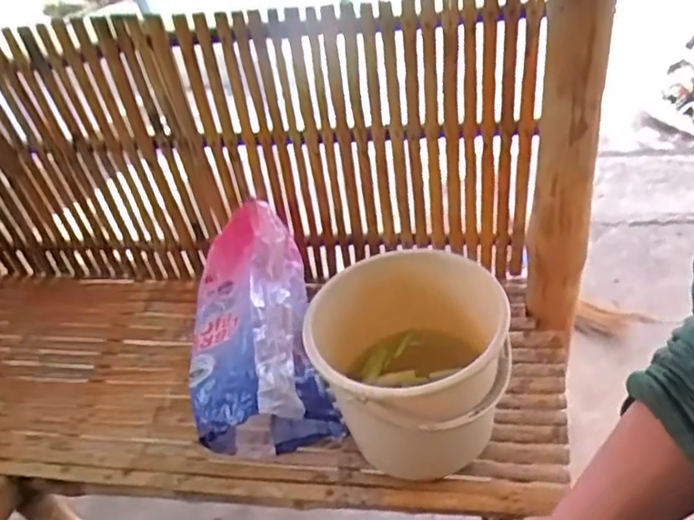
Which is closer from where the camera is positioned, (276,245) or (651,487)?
(651,487)

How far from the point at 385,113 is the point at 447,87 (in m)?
0.173

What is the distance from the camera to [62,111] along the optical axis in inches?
53.83

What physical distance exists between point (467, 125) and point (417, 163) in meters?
0.150

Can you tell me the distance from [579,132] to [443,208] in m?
0.380

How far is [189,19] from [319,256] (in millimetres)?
562

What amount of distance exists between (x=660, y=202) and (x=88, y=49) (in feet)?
6.907

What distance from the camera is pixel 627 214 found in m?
2.412

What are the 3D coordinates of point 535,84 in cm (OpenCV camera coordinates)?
(33.9, -31.7, 118.5)

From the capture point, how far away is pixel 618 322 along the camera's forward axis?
1802 millimetres

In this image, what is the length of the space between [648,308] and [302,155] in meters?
1.196

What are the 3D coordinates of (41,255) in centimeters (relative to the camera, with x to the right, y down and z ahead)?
(-72.3, -1.0, 165.6)

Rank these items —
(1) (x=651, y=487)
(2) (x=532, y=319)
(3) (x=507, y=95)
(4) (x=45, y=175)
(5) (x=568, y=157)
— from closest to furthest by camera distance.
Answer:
(1) (x=651, y=487) < (5) (x=568, y=157) < (3) (x=507, y=95) < (2) (x=532, y=319) < (4) (x=45, y=175)

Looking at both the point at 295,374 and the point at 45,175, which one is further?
the point at 45,175

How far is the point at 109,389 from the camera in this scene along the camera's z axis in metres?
1.418

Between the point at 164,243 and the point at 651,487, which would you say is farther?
the point at 164,243

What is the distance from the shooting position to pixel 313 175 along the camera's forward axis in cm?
139.7

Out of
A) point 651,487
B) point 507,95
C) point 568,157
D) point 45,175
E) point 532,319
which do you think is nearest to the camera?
point 651,487

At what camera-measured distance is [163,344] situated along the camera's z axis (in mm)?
1501

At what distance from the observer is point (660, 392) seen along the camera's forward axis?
436 millimetres

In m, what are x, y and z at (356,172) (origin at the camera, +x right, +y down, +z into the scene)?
(0.020, -0.183, 1.400)

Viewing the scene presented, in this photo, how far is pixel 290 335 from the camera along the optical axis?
3.951 ft

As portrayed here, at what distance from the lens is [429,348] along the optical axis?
1268mm
